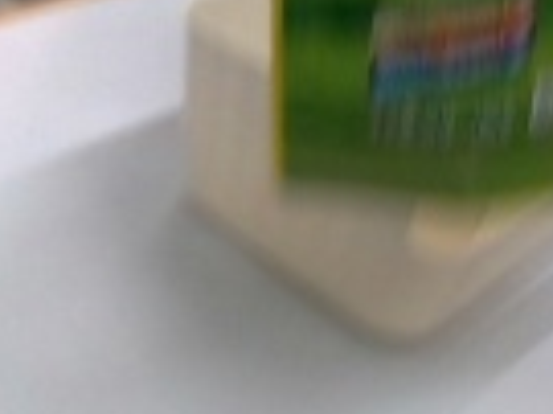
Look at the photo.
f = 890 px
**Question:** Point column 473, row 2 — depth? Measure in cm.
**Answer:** 19.6 centimeters or so.

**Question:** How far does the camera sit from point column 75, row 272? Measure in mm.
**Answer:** Around 344 millimeters.

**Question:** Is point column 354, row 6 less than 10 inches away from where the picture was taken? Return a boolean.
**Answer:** true

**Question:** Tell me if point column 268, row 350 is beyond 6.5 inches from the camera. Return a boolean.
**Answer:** true

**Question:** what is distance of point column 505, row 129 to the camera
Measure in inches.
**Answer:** Roughly 8.2 inches.

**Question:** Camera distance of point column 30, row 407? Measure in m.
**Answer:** 0.288 meters.

